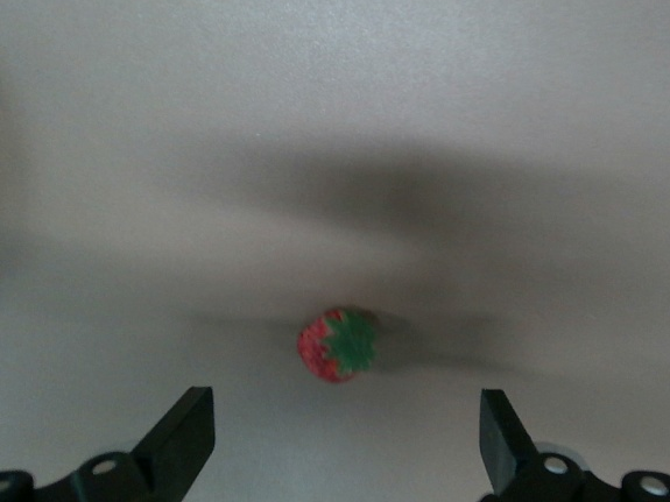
Sideways distance, fingertips to the strawberry in cm? Leave out the unit. Positive means right.
-0.8

How far forward until the jaws are level with the strawberry in cm? Leave out the unit.
3.9

